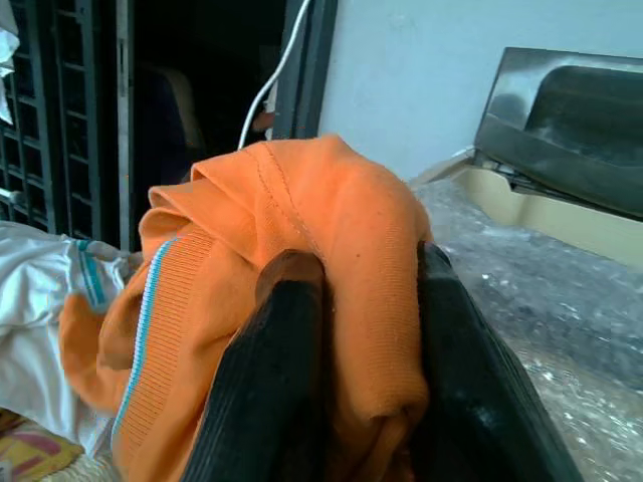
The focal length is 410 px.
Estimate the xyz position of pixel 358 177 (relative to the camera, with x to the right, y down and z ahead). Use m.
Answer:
(0.008, -0.014, 0.093)

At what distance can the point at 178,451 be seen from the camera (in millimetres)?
93

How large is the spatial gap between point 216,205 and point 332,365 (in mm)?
69

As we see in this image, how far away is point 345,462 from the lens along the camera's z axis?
2.45 inches

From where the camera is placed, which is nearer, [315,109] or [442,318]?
[442,318]

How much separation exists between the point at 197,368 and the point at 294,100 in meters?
0.812

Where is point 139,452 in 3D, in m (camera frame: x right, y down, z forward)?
(-0.044, 0.052, 0.097)

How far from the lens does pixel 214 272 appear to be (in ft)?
0.353

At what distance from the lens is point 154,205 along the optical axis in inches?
5.39

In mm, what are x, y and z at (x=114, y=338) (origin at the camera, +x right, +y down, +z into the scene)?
(-69, 34, 135)

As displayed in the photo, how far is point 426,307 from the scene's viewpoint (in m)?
0.066

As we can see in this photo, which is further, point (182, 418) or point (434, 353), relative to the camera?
point (182, 418)

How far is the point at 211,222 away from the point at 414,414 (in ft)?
0.254

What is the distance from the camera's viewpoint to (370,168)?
0.096 meters

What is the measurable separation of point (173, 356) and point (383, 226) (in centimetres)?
6.4

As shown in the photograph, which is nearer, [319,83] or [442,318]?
[442,318]

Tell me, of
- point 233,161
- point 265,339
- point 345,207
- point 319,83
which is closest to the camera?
point 265,339

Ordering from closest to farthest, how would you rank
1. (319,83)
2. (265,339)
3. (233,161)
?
1. (265,339)
2. (233,161)
3. (319,83)

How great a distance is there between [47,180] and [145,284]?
117.5cm

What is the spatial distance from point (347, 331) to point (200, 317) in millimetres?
49

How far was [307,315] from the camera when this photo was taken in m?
0.064

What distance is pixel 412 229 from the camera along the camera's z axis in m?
0.078

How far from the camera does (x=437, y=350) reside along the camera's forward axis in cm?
6.1
